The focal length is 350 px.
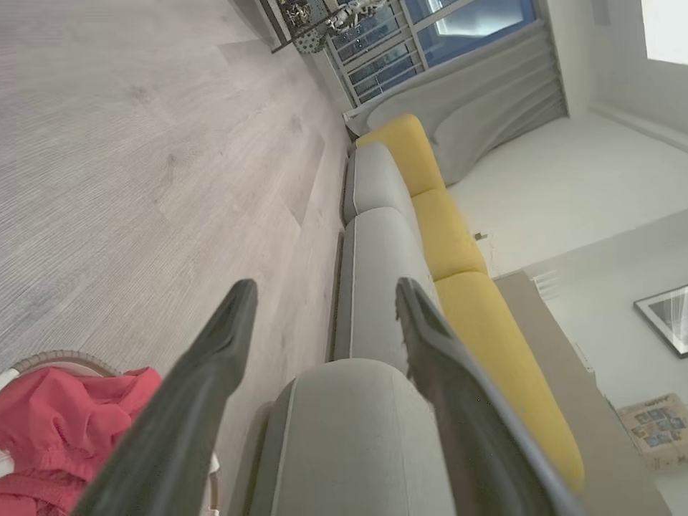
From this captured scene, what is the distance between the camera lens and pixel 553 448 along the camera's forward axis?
1.190 m

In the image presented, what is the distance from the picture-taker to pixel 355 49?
328.7cm

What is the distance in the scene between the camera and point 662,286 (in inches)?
82.12

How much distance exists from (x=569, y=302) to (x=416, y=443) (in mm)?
2112

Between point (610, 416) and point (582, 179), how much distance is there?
1934 mm

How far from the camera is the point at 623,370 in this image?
5.996ft

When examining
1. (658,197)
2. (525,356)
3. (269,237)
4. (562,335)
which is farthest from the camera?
(658,197)

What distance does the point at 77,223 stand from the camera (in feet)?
1.796

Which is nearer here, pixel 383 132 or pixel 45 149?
pixel 45 149

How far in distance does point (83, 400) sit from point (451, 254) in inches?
79.86

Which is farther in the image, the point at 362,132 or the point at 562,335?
the point at 362,132

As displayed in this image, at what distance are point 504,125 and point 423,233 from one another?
1797 mm

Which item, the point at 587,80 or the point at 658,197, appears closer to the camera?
the point at 658,197

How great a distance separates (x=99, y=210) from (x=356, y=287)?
0.923 metres

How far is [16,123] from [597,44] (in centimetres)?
433.3

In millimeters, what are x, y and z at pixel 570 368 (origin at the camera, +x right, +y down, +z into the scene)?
(1059, 518, 1655)

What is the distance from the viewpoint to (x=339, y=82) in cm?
335.1

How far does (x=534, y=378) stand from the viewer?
56.70 inches

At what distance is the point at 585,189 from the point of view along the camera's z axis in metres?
2.589

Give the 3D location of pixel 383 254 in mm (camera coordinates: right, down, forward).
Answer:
(159, -16, 1456)

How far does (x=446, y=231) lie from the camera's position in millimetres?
2351

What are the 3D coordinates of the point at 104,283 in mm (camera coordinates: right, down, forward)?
(-390, 42, 559)

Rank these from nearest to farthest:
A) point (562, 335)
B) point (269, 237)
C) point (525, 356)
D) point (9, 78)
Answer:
point (9, 78)
point (269, 237)
point (525, 356)
point (562, 335)
